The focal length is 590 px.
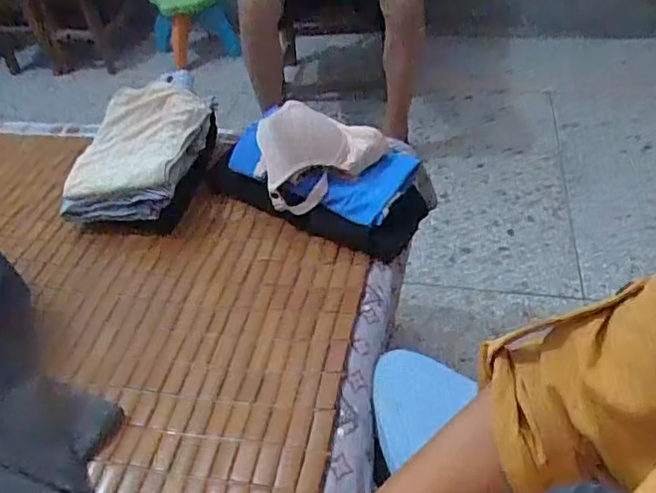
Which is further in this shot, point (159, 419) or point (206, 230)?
point (206, 230)

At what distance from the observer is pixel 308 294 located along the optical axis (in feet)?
2.32

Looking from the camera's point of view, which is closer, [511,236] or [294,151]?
[294,151]

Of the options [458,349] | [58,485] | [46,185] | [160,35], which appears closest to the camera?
[58,485]

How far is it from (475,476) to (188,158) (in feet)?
1.94

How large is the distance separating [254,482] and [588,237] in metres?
1.13

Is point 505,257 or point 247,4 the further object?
point 247,4

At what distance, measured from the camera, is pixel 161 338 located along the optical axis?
2.257 ft

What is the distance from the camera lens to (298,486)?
53.8 cm

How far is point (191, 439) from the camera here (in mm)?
586

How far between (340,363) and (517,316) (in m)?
0.74

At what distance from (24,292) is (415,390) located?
47.1 centimetres

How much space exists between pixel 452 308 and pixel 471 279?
4.10 inches

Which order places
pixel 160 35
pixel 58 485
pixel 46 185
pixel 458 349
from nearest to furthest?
pixel 58 485 → pixel 46 185 → pixel 458 349 → pixel 160 35

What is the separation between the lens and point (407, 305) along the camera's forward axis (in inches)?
50.28

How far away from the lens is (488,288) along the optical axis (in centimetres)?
130.0

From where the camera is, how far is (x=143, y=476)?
580 millimetres

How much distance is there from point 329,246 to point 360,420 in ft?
0.83

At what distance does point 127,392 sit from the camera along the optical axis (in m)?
0.65

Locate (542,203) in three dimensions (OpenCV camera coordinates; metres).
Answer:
(0.542, -0.109, 1.493)

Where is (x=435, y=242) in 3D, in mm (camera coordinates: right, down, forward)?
(258, -11, 1414)

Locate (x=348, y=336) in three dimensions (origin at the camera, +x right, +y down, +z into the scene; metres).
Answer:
(0.022, 0.097, 0.635)

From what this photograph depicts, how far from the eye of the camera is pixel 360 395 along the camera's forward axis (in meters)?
0.60
